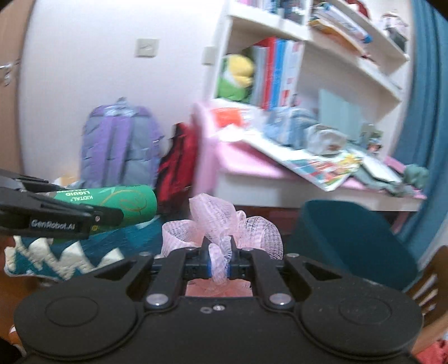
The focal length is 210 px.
Camera distance of the dark teal bin @ [352, 241]?
A. 23.4 inches
B. 15.4 inches
C. 10.2 inches

B

Camera distance of the spot at [236, 187]?
A. 17.2 inches
B. 9.3 inches

A

Camera distance of the pink desk @ [251, 171]?
A. 70.1 inches
B. 33.8 inches
C. 16.3 inches

C

Camera distance of the spot at [326, 150]?
A. 2.8 inches
B. 21.1 inches
C. 10.7 inches
D. 5.4 inches

B

Camera distance of the spot at [105, 118]?
A. 45.4 inches
B. 120.9 inches
C. 74.1 inches
D. 27.8 inches

D

Camera distance of the spot at [213, 91]?
A. 26.1 inches
B. 48.6 inches

A

Say the depth of the spot at [164, 65].
A. 56.0 inches
B. 29.6 inches

B

